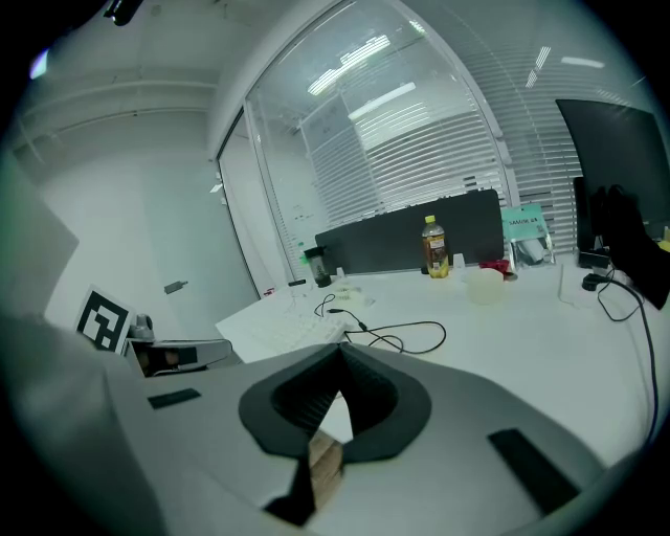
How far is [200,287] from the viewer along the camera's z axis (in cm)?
133.9

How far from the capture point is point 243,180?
1445mm

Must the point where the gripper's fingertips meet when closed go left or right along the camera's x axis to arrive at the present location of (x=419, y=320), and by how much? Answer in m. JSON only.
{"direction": "right", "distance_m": 0.186}

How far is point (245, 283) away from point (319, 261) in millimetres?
1413

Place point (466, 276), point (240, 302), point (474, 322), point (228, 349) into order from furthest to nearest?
point (240, 302), point (466, 276), point (474, 322), point (228, 349)

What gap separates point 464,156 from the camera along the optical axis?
399mm

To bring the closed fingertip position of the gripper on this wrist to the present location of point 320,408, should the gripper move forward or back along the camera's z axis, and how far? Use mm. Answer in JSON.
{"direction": "back", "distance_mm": 28}

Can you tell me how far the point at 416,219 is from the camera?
0.524 metres

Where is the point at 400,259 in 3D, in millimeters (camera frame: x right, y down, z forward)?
(245, -27, 611)

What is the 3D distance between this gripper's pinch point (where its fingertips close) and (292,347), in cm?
26.9

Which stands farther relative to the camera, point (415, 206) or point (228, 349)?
point (415, 206)

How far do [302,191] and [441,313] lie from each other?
0.920 metres

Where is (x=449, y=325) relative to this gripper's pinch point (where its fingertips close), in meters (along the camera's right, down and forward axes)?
(0.231, 0.067, 0.166)

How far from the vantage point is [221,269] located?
1.527m

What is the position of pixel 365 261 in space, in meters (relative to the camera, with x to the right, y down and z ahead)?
(0.121, -0.021, 0.708)

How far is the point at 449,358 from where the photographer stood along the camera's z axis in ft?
0.667

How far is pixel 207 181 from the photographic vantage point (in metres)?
1.426

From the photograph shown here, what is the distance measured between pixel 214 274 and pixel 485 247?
2.119 m

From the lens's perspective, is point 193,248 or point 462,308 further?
point 193,248

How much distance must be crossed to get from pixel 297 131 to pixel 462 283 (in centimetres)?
111.6

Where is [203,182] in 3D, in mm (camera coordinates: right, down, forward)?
(-1580, -972, 1389)

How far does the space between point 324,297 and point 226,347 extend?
0.476 meters

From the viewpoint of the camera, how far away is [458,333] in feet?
0.798

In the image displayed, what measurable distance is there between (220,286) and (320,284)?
142.3 cm

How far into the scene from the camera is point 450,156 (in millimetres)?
428

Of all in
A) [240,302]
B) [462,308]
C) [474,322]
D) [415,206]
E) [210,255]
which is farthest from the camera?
[240,302]
